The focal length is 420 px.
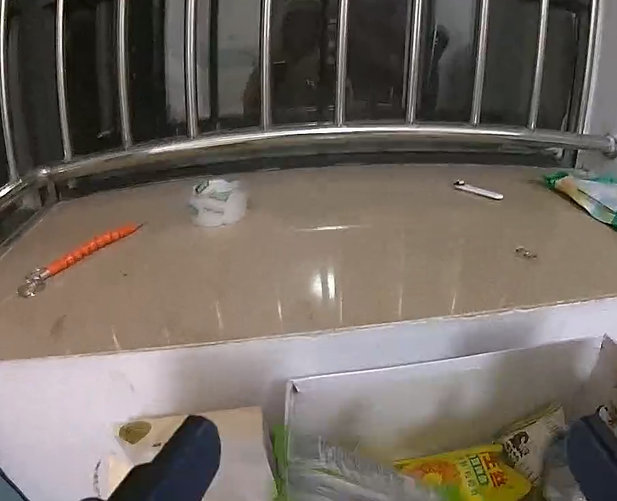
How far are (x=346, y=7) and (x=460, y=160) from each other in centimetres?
42.0

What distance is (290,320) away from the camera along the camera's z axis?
0.362 meters

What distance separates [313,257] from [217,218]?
0.556ft

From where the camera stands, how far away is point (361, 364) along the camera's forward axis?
1.162 feet

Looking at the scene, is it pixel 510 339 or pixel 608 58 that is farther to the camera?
pixel 608 58

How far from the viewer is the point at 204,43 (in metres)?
0.656

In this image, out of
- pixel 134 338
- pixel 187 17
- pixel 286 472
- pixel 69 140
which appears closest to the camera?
pixel 286 472

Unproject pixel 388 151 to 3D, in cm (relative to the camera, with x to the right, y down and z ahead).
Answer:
(16.0, -20.7, 85.0)

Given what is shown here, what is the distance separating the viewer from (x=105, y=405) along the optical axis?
35.0 cm

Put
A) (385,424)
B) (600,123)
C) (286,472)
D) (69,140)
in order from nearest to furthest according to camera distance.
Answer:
(286,472) < (385,424) < (69,140) < (600,123)

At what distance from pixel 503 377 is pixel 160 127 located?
0.669m

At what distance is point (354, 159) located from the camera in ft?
2.780

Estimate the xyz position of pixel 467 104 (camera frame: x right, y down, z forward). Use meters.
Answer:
(0.282, -0.278, 0.713)

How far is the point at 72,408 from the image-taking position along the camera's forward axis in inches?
13.69

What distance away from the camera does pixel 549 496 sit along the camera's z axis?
233 millimetres

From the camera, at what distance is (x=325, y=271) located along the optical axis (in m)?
0.440

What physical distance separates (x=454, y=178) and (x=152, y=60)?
23.33 inches

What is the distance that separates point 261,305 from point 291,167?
1.646 ft

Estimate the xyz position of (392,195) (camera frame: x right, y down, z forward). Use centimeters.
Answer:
(12.9, -8.6, 65.1)

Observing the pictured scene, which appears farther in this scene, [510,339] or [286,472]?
[510,339]

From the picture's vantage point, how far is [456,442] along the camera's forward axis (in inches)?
12.98

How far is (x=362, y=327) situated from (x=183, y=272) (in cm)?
21.8

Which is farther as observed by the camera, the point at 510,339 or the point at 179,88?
the point at 179,88
